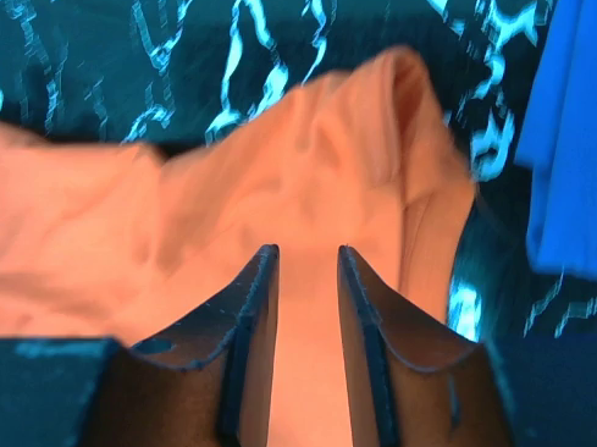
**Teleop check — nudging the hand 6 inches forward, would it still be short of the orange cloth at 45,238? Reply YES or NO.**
NO

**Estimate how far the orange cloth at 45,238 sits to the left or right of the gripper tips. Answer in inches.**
It's 7.0 inches left.

